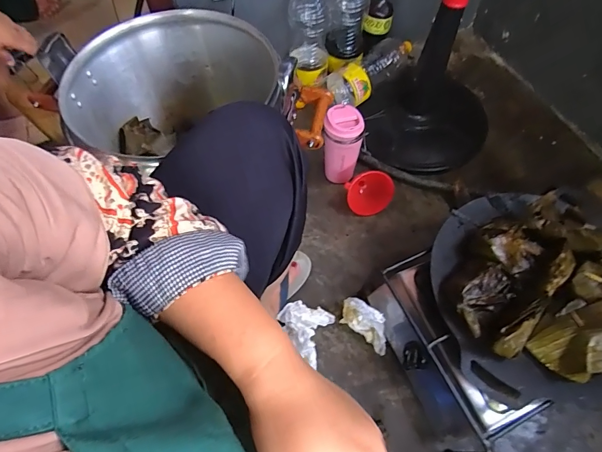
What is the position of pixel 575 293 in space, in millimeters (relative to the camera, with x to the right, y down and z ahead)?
(442, 108, 584)

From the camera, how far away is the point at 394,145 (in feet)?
3.140

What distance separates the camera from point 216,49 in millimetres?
759

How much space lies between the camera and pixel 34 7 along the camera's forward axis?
3.902 feet

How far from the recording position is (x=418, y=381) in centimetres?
95.9

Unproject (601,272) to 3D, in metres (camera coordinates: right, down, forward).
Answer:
(0.473, 0.073, 0.571)

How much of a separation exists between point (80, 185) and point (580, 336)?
0.653m

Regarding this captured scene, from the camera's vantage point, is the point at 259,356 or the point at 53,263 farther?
the point at 259,356

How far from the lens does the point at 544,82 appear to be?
40.60 inches

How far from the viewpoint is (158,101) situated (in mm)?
834

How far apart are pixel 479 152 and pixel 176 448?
3.149ft

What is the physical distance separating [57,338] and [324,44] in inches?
39.61

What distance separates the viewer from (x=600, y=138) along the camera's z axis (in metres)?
0.945

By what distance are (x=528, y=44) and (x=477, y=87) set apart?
0.175 meters

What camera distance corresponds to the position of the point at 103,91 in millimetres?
715

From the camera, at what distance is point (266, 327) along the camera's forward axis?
0.877 ft

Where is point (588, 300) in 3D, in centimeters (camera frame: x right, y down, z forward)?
(45.1, 11.7, 56.8)

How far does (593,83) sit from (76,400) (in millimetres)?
1222

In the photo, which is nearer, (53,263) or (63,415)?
(63,415)

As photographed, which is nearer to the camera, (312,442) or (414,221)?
(312,442)

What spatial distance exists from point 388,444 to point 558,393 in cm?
28.6

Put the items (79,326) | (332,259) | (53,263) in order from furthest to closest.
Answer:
(332,259) > (53,263) > (79,326)

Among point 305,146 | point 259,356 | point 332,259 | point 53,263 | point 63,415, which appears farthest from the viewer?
point 332,259
